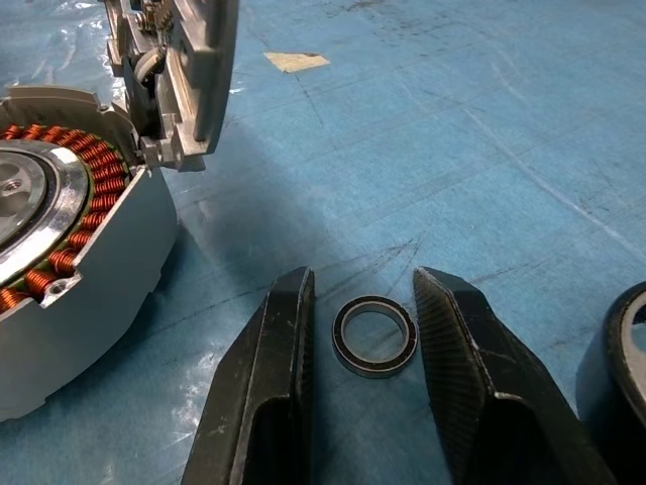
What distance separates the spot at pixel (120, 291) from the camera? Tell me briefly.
8.5 cm from the camera.
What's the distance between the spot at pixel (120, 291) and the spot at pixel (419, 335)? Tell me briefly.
roughly 7.0 cm
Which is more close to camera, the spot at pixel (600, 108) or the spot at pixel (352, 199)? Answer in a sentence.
Pretty sure it's the spot at pixel (352, 199).
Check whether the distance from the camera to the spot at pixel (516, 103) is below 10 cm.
No
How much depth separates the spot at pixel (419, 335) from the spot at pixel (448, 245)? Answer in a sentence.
The spot at pixel (448, 245) sits 2.1 cm further back.
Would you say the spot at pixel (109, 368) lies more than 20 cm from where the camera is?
No
